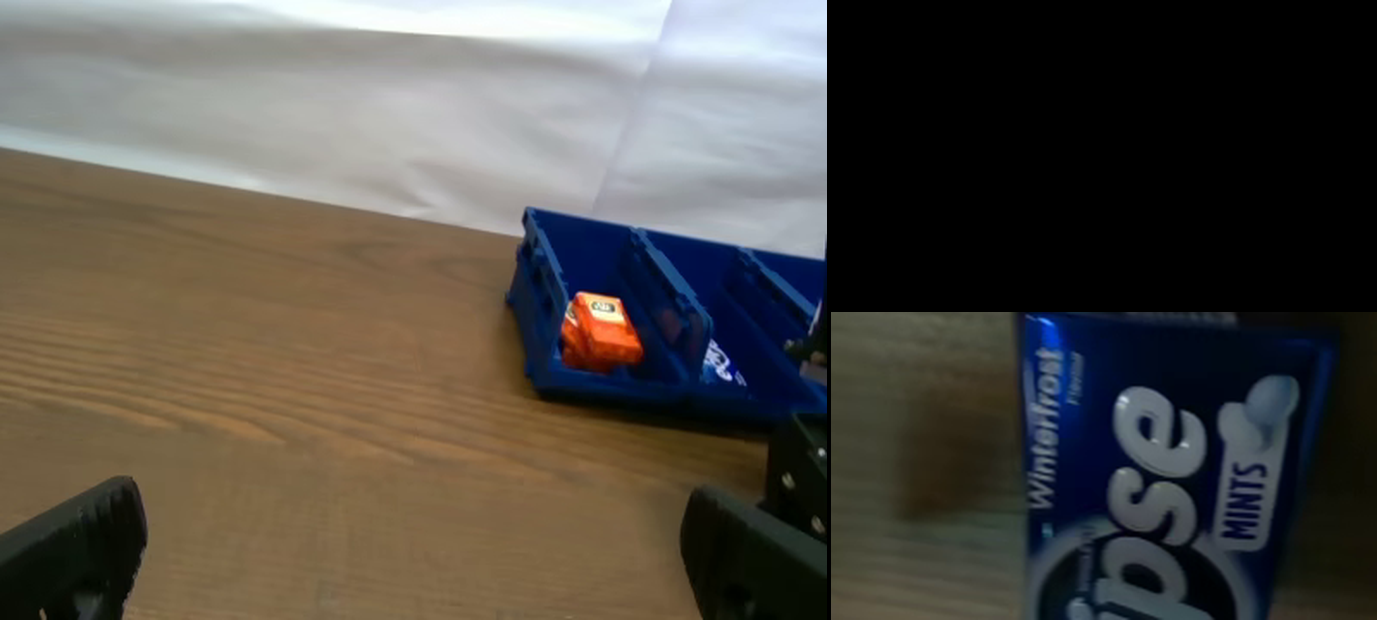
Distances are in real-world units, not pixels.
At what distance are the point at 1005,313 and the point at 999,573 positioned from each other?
0.04 metres

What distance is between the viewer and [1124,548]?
0.283ft

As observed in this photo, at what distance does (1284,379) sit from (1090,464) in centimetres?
2.5

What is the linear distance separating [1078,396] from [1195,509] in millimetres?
20

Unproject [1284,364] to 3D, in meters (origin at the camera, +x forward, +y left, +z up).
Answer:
(0.075, -0.020, 0.011)

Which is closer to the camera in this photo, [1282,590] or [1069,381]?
[1069,381]

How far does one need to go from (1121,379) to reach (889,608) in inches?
2.70

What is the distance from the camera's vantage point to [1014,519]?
0.370 ft

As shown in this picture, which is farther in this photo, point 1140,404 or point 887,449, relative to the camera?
point 887,449

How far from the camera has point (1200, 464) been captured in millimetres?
80

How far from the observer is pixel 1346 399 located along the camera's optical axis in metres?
0.10

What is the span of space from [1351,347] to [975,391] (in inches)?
2.22

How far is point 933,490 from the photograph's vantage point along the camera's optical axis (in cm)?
11.2

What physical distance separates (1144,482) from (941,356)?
40 millimetres

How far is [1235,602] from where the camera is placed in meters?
0.09

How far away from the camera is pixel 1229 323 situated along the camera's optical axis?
0.08 meters

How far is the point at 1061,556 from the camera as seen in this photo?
0.09 meters

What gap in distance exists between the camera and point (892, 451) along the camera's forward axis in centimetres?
10.9

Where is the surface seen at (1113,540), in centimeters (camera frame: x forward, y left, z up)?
(8.6, -0.1, -0.9)

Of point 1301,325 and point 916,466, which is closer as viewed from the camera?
point 1301,325

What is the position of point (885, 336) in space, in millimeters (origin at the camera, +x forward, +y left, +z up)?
(101, 32, 20)
